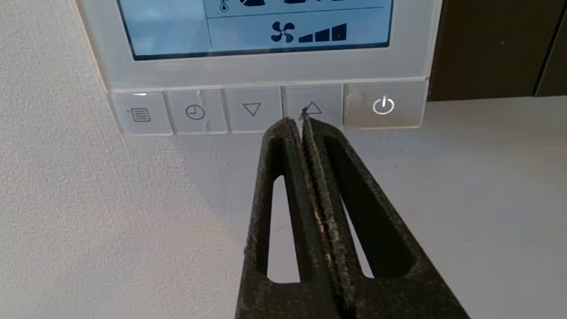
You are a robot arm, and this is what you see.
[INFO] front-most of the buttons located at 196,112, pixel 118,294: buttons located at 196,112
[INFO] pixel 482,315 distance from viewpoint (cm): 21.8
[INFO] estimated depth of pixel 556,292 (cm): 20.6
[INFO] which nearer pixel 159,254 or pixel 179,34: pixel 179,34
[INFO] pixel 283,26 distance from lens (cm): 11.3
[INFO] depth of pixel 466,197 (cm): 17.1
